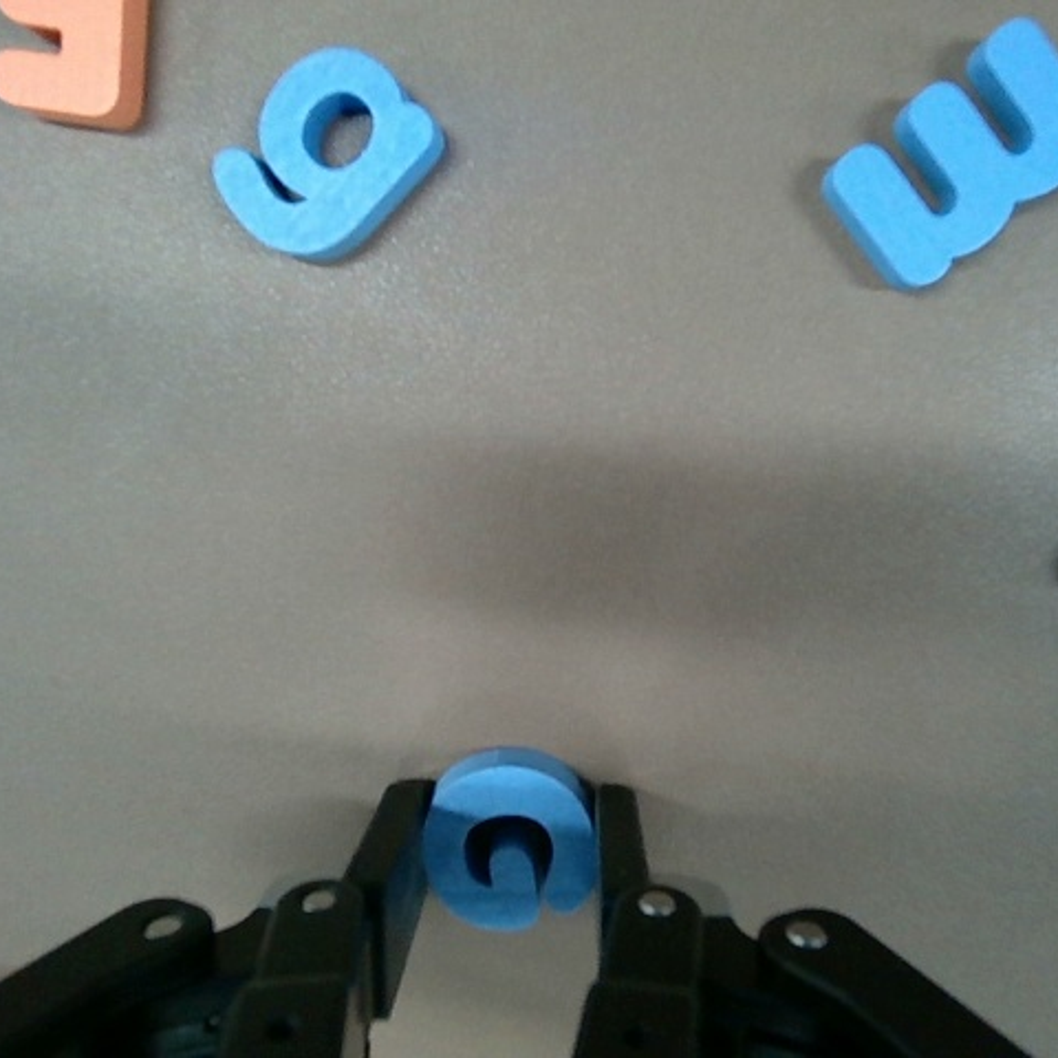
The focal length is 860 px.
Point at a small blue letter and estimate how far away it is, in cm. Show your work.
Position in the image: (314, 210)
Opposite edges: (251, 230), (397, 83)
Apparent size = sqrt((397 - 251)**2 + (230 - 83)**2) = 207 px
Physical size ~ 3.2 cm
Distance = focal length * physical size / apparent size = 860 * 3.2 / 207 = 13.3 cm
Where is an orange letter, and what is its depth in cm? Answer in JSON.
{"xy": [87, 82], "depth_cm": 13.2}
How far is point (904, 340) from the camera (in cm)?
14.1
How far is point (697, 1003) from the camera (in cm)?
9.4
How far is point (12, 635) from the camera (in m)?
0.154
